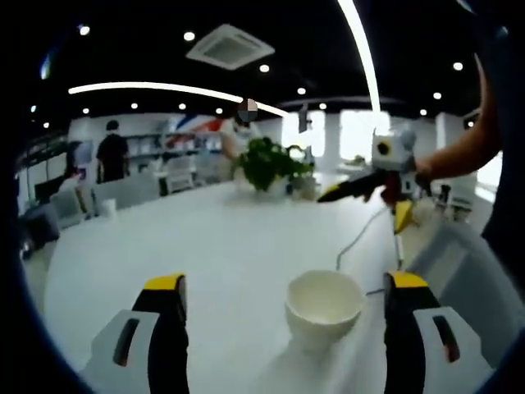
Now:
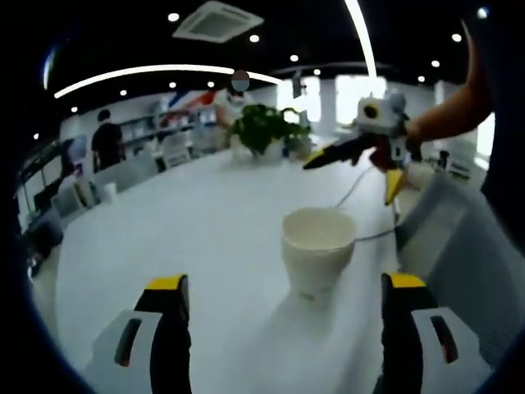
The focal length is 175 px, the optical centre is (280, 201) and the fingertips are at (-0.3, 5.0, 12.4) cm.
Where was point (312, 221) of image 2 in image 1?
[318, 285]
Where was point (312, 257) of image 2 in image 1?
[314, 324]
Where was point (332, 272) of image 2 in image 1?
[333, 338]
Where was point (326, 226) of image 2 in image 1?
[331, 291]
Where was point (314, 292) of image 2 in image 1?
[314, 349]
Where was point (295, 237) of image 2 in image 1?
[299, 304]
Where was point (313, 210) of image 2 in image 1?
[319, 273]
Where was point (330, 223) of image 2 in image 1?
[335, 289]
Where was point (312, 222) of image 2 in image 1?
[317, 285]
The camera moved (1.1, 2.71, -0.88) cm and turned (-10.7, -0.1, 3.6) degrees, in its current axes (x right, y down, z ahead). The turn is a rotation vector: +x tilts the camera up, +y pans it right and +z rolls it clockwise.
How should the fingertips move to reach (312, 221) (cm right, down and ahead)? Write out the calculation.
Match in image 1: (318, 285)
Lens distortion: too large to triangulate
Depth by eye ≈ 16.9 cm
Right of the camera = (x - centre x) × depth / focal length = (312 - 280) × 16.9 / 175 = 3.1 cm
Down from the camera = (y - centre y) × depth / focal length = (221 - 201) × 16.9 / 175 = 1.9 cm
Offset = (right, down, depth) - fingertips = (3.1, 1.9, 16.9) - (-0.3, 5.0, 12.4) = (3.4, -3.1, 4.5) cm
Between the fingers? no
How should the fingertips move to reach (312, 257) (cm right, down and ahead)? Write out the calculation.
Match in image 1: (314, 324)
Lens distortion: too large to triangulate
Depth by eye ≈ 13.4 cm
Right of the camera = (x - centre x) × depth / focal length = (312 - 280) × 13.4 / 175 = 2.5 cm
Down from the camera = (y - centre y) × depth / focal length = (257 - 201) × 13.4 / 175 = 4.3 cm
Offset = (right, down, depth) - fingertips = (2.5, 4.3, 13.4) - (-0.3, 5.0, 12.4) = (2.8, -0.7, 1.0) cm
Between the fingers? maybe
